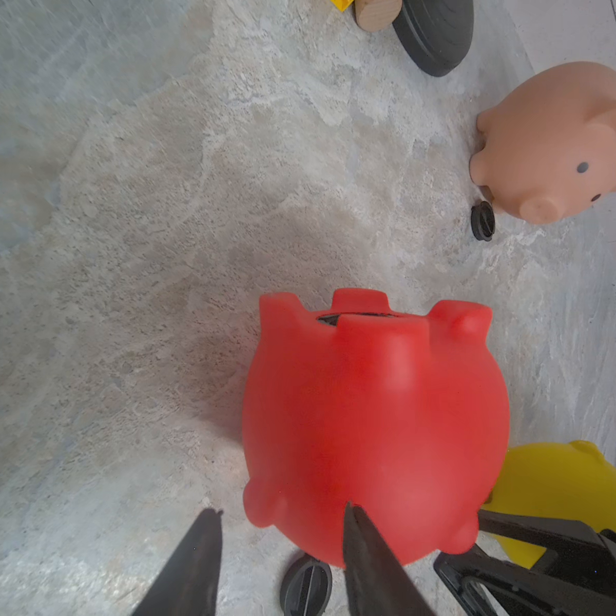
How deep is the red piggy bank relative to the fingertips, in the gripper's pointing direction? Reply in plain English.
Roughly 2 centimeters.
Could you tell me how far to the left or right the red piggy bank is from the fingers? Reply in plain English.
3 centimeters to the right, more or less.
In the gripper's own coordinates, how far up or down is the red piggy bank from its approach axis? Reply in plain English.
Approximately 2 centimeters up.
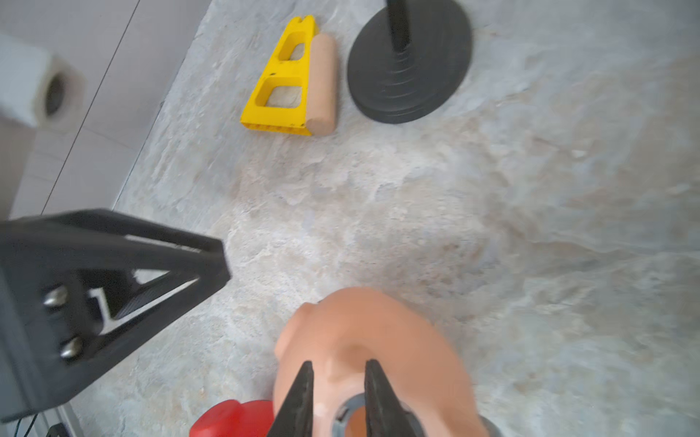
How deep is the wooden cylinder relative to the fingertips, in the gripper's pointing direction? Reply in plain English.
Roughly 21 centimeters.
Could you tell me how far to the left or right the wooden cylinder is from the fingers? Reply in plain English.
2 centimeters to the left, more or less.
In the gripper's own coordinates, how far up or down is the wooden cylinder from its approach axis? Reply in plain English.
Approximately 9 centimeters up.
